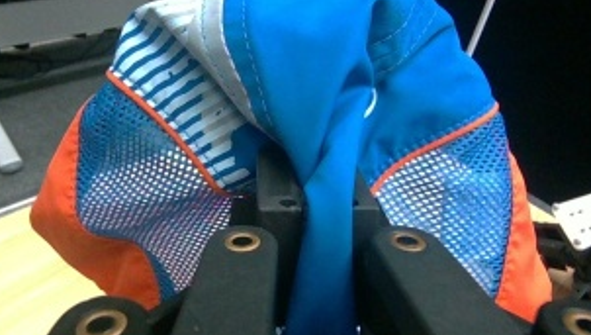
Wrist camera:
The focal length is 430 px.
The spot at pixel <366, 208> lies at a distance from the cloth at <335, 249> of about 1.1 cm.
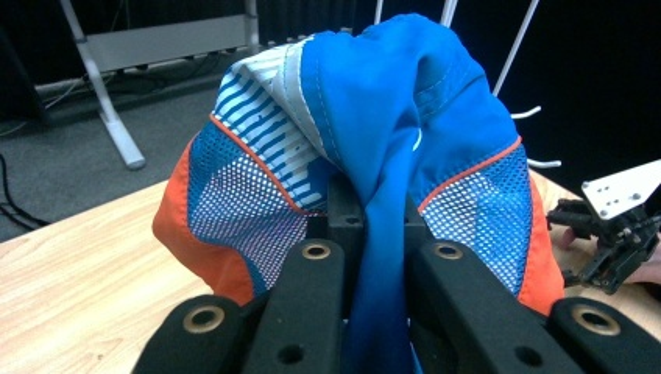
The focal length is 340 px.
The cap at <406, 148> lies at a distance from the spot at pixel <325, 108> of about 2.5 cm.
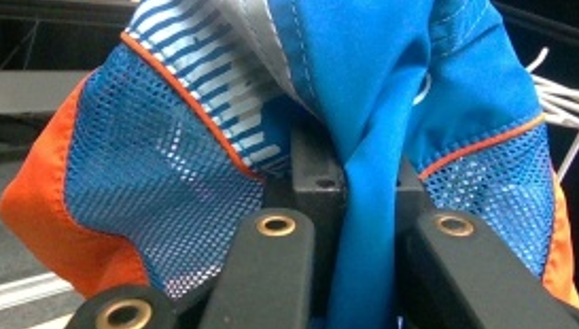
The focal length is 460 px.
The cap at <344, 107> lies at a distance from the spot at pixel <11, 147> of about 205.7 cm.
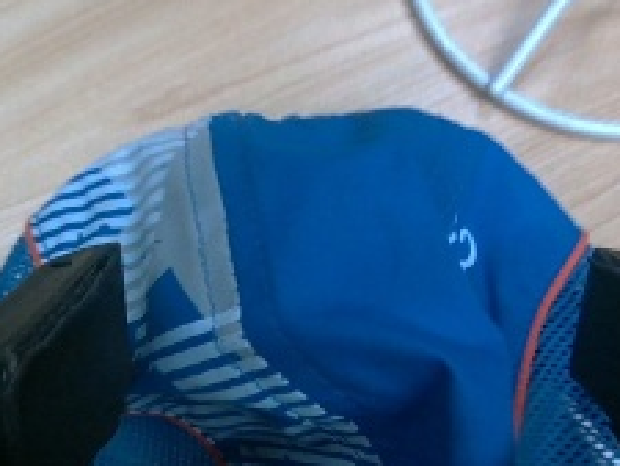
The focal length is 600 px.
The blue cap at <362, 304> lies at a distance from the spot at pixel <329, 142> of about 3.5 cm.
